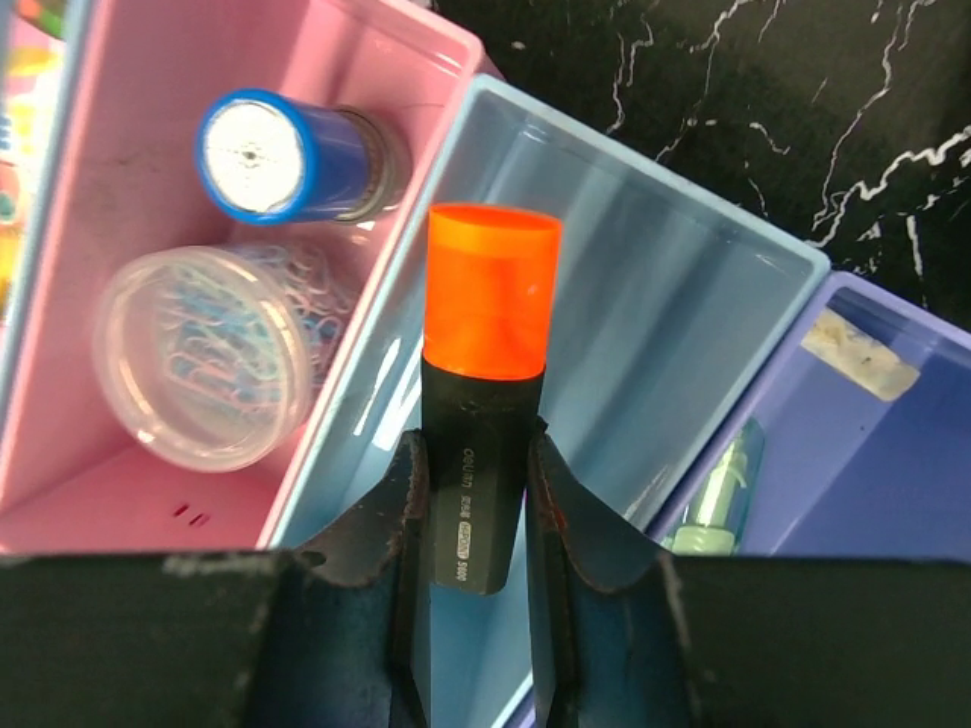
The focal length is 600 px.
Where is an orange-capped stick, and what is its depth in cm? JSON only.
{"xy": [493, 254], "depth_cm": 11.0}
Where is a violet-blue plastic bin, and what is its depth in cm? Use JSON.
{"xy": [865, 476], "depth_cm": 17.7}
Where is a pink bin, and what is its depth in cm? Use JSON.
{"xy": [82, 489], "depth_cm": 18.0}
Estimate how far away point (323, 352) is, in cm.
16.1
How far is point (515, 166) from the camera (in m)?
0.174
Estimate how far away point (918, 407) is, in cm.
17.0
